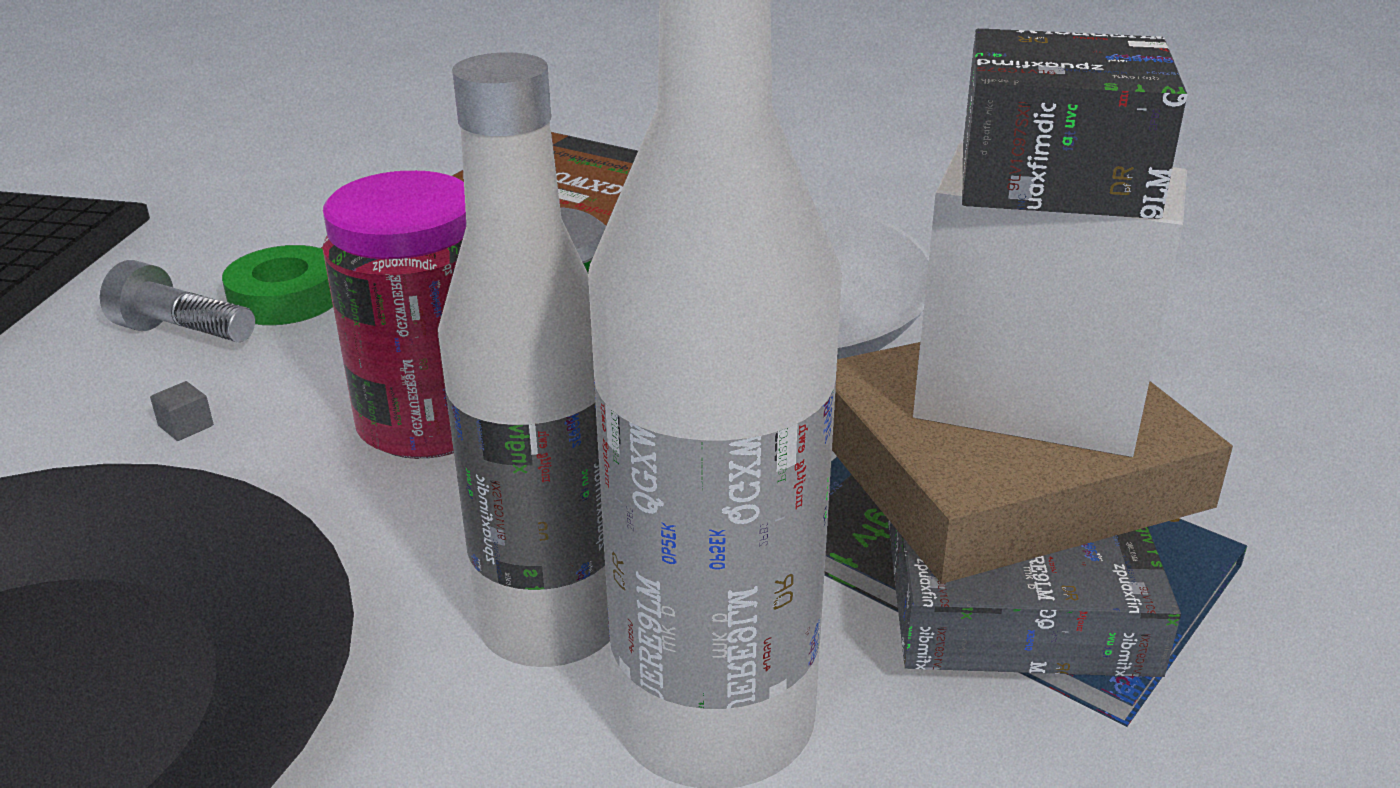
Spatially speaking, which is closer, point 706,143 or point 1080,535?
point 706,143

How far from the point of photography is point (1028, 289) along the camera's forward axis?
469 millimetres

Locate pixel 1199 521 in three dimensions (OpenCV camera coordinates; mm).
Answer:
(225, 58, 581)

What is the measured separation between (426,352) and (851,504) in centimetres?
20.5

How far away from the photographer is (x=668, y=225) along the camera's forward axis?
35.4cm

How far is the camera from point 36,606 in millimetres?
532

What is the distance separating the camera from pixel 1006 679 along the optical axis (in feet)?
1.64

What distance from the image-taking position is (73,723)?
0.48 meters

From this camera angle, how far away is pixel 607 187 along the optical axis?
868mm

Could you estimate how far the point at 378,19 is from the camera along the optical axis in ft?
4.05

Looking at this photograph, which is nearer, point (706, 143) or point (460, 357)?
point (706, 143)

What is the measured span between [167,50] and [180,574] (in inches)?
30.38

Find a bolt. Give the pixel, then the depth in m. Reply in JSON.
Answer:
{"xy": [157, 302], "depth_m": 0.710}

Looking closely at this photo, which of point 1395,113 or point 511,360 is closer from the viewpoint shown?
point 511,360

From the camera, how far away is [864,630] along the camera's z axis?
52.3 cm

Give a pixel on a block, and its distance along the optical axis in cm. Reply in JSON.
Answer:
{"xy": [182, 410], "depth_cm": 63.3}

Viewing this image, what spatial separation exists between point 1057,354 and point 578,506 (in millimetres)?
186

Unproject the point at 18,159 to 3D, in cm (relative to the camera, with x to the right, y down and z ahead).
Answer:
(-50.1, -17.2, 94.7)

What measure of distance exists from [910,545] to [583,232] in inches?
7.18
